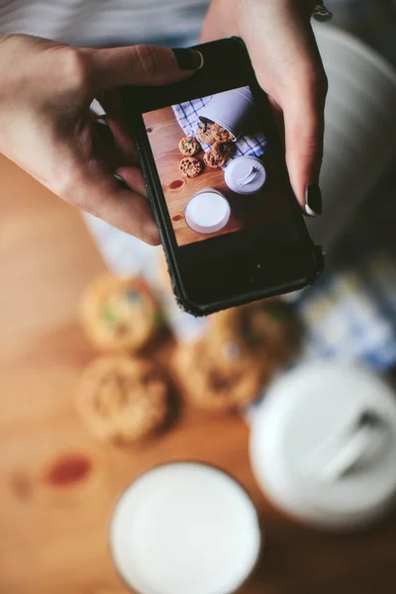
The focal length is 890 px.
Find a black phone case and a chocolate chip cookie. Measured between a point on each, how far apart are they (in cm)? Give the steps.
Black phone case: at (165, 224), depth ≈ 39.4 cm
Chocolate chip cookie: at (123, 399), depth ≈ 57.3 cm
Difference in the image plane ≈ 10.4 cm
Depth difference = 57.3 - 39.4 = 17.9 cm
Total distance = √(difference in the image plane² + depth difference²) = √(10.4² + 17.9²) = 20.7 cm
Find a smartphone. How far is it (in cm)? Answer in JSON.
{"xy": [220, 184], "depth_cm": 39.5}
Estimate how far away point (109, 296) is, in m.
0.59
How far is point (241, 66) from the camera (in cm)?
41.0
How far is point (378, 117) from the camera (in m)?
0.51
